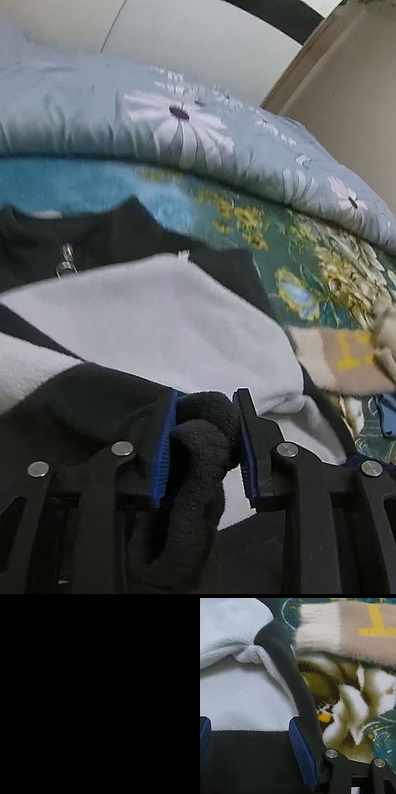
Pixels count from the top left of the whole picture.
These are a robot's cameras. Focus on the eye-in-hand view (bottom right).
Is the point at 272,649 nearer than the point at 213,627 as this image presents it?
Yes

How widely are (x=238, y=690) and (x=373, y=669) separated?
0.145 m

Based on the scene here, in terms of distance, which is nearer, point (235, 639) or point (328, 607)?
point (235, 639)

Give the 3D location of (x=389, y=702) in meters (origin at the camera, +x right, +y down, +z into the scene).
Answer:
(0.093, 0.009, 0.157)

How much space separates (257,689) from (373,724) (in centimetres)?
11.9

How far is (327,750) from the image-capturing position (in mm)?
88

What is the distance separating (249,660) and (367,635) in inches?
5.19

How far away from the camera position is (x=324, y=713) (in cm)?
16.1

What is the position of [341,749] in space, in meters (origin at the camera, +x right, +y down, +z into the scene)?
(0.041, 0.048, 0.147)

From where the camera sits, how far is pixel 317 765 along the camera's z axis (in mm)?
80

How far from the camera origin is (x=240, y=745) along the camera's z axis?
5.76 inches

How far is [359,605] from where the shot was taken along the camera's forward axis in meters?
0.188

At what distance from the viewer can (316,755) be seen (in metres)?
0.086

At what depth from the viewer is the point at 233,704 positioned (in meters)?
0.166

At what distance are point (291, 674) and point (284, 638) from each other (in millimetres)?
43

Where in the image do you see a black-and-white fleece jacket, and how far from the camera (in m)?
[238,696], 0.168 m

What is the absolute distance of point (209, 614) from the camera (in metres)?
0.192

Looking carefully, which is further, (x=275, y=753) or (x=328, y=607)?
(x=328, y=607)
